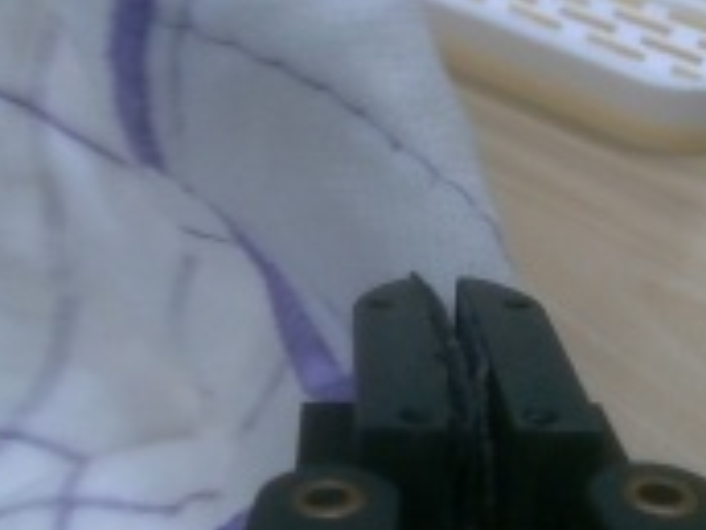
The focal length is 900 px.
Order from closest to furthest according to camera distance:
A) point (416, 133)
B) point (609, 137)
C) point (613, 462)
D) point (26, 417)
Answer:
point (613, 462)
point (416, 133)
point (26, 417)
point (609, 137)

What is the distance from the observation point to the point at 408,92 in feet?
0.463

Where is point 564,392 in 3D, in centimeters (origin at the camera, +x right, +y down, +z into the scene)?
(1.9, 1.2, 8.1)

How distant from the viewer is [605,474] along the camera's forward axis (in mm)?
73

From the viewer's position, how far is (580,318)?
24.2 cm

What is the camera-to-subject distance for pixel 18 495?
8.50 inches

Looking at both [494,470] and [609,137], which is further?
[609,137]

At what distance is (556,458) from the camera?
0.075m

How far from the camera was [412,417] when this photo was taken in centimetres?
8.0

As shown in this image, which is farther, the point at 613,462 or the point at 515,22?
the point at 515,22

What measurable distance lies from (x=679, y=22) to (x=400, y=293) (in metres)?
0.236

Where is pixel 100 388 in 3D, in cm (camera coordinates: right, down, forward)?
(-6.3, 3.1, 22.2)

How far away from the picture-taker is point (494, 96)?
0.309 meters

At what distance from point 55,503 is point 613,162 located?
0.191 m

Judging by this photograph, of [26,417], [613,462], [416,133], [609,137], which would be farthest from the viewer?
[609,137]

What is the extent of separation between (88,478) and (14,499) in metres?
0.018

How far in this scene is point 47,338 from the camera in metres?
0.223

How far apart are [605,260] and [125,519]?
14.7 centimetres

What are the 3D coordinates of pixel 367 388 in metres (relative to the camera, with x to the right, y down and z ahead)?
(0.001, 0.012, 0.085)

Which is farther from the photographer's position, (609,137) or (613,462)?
(609,137)

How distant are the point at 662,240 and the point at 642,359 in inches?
1.73

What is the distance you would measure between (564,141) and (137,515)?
175mm

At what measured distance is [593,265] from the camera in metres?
0.254
